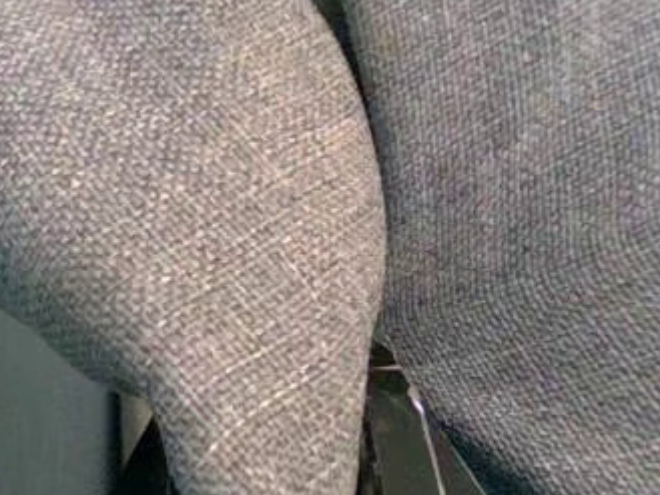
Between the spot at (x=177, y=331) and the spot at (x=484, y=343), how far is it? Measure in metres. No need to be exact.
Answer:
About 0.04 metres.
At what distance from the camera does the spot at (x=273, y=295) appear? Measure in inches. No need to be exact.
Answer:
About 3 inches.
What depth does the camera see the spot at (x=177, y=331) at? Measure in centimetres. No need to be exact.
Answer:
About 7 centimetres.
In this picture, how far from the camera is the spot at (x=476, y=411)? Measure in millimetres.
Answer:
About 95 millimetres.
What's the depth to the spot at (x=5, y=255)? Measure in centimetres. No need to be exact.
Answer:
About 7 centimetres.
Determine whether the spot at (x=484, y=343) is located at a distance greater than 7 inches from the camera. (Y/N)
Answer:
N.
